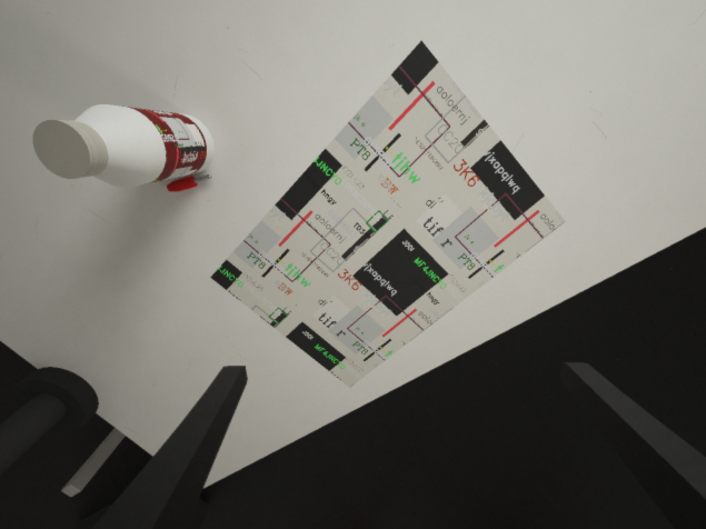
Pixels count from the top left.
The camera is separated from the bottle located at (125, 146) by 190 mm.
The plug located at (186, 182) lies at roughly 291 mm from the camera.
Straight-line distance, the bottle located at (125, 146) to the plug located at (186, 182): 102 mm.
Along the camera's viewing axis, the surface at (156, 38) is 257 mm out.
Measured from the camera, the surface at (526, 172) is 288 mm away.
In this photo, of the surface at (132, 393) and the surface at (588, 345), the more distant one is the surface at (588, 345).
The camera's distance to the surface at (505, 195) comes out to 296 mm.
